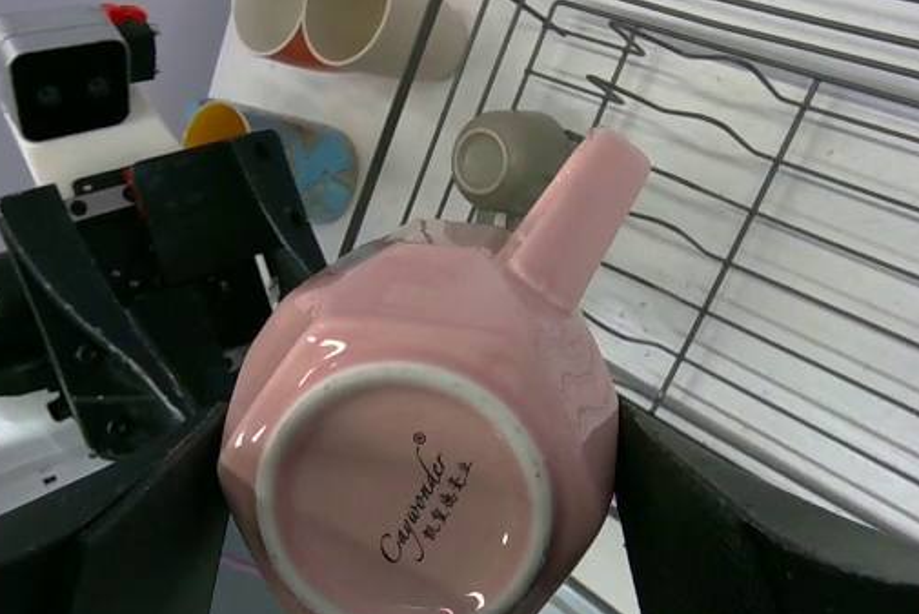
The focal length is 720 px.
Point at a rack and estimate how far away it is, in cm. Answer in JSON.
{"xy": [796, 195], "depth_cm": 39.7}
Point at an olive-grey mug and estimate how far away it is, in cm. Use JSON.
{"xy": [497, 161], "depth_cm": 42.5}
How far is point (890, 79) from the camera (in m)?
0.37
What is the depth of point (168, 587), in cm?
10.4
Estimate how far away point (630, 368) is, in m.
0.46
